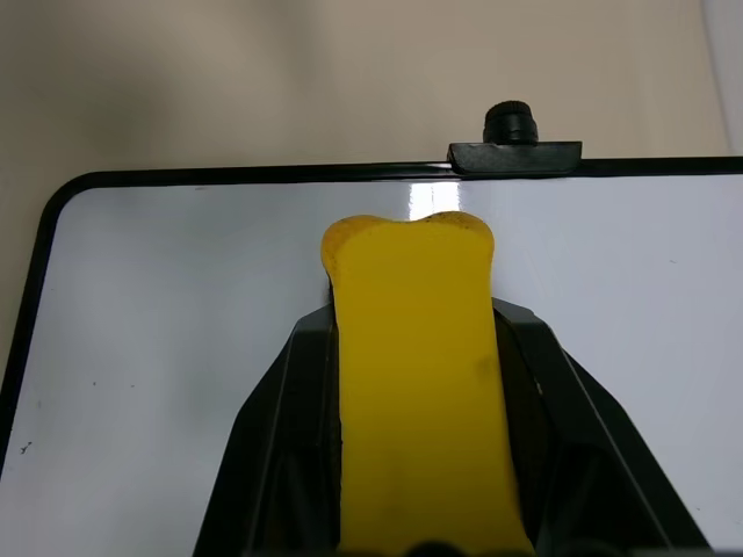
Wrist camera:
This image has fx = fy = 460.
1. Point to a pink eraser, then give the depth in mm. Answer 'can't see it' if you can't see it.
can't see it
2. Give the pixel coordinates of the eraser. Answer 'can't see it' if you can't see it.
<418, 395>
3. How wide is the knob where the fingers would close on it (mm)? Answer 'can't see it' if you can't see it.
The knob has a width of 13mm.
